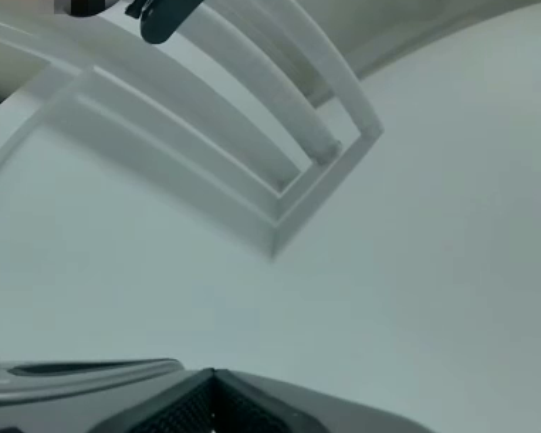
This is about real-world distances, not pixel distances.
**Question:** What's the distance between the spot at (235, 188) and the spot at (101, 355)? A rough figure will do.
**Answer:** I'd say 74 centimetres.

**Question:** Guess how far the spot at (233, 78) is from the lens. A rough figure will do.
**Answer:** I'd estimate 76 centimetres.

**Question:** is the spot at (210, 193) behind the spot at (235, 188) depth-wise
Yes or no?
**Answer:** No.

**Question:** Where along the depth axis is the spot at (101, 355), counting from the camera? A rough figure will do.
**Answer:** That's 30 centimetres.

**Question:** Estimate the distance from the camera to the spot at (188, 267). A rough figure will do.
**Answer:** Estimated at 56 centimetres.

